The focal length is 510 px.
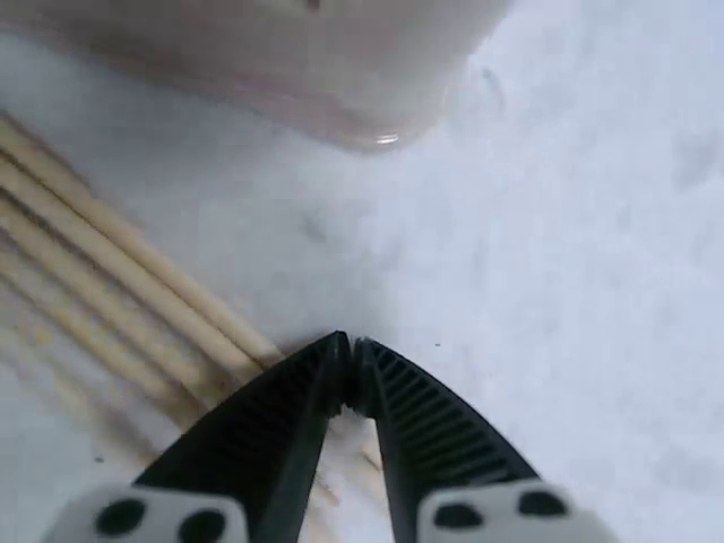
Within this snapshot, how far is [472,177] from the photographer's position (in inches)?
4.89

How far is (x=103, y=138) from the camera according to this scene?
0.11 m

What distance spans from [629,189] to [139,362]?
125 millimetres

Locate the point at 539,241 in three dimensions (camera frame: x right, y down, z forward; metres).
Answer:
(0.041, -0.008, 0.127)

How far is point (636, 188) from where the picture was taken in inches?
5.08

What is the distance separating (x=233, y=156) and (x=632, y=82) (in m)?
0.10

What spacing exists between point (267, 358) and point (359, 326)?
23 mm

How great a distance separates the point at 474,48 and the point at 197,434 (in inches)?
4.01

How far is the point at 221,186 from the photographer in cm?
11.7

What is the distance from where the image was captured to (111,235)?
0.375 ft

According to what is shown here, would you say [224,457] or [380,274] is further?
[380,274]

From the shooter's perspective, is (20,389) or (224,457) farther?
(20,389)

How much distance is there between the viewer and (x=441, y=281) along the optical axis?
0.12 m

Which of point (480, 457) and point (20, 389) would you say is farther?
point (20, 389)

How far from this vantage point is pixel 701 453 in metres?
0.13

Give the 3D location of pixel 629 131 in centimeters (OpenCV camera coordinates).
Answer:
(6.4, -3.5, 12.9)

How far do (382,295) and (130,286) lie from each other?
0.189 feet

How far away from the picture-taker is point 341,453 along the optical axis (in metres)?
0.12

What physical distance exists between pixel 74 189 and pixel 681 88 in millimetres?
148

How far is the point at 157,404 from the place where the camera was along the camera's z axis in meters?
0.12

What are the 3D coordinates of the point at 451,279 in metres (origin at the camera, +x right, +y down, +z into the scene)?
(0.019, 0.002, 0.124)
